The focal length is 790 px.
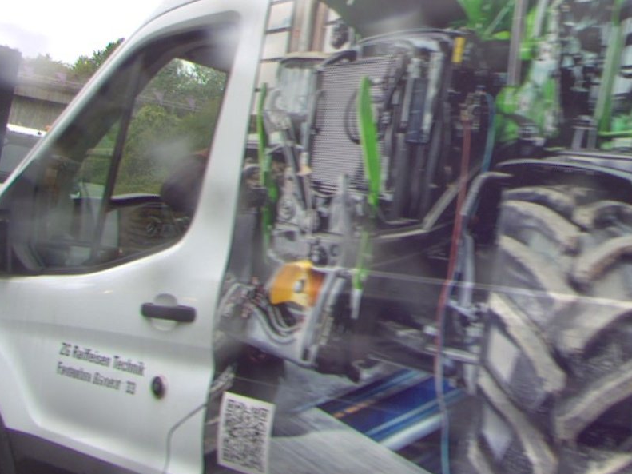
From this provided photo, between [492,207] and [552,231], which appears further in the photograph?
[492,207]

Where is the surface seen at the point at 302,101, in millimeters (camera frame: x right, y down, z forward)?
(-31, -343, 2114)

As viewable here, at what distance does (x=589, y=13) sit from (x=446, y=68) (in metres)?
0.33

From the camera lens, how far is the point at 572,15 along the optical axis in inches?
59.4

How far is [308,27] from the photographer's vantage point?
2130mm

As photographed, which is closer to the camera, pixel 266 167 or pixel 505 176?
pixel 505 176

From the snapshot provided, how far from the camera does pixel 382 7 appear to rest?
193 cm

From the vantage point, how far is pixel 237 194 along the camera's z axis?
2.23 metres

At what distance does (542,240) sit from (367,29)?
0.82m

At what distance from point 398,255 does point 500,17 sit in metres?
0.53

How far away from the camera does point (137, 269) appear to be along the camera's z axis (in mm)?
2812

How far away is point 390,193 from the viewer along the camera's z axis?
1.88 m

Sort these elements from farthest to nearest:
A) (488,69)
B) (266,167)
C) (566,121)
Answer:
(266,167), (488,69), (566,121)

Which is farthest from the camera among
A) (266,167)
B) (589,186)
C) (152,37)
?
(152,37)

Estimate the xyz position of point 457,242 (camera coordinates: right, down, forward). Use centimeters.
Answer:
(29, 1, 161)

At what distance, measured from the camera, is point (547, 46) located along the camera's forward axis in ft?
5.29

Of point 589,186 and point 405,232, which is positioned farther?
point 405,232

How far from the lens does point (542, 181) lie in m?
1.60

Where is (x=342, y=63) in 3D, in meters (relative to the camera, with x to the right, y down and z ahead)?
(0.07, -0.43, 2.03)

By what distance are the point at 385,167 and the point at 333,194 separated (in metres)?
0.25

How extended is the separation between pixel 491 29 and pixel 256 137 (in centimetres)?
73

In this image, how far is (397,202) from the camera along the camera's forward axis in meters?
1.86

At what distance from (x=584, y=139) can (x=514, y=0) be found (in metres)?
0.34
